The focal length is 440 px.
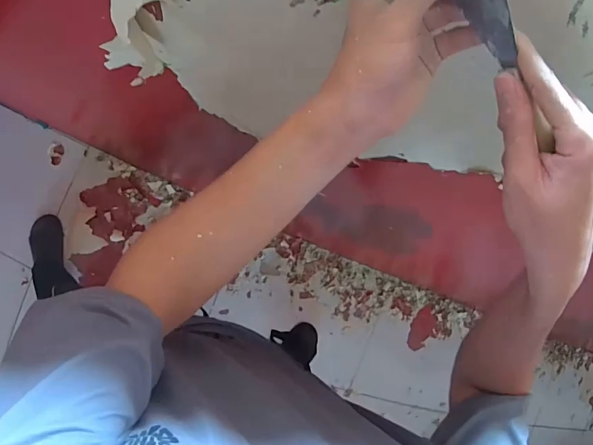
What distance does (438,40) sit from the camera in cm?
25.5

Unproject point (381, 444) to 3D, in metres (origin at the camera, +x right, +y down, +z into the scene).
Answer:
(0.070, 0.178, 0.309)

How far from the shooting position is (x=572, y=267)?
22.7 cm

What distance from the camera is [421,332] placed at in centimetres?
163.4

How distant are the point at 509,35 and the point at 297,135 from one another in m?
0.140

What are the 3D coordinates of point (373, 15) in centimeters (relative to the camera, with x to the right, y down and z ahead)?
(4.6, -11.7, 22.7)

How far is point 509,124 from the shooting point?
0.212 metres

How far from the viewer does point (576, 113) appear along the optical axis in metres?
0.191

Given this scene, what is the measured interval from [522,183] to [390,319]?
1.477m

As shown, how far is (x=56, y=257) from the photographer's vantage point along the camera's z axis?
1224 millimetres

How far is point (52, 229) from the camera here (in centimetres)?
122.9

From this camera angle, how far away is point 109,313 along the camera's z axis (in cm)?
28.2

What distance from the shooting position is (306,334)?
150.1 centimetres

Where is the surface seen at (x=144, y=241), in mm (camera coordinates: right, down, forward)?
(-111, 15, 305)
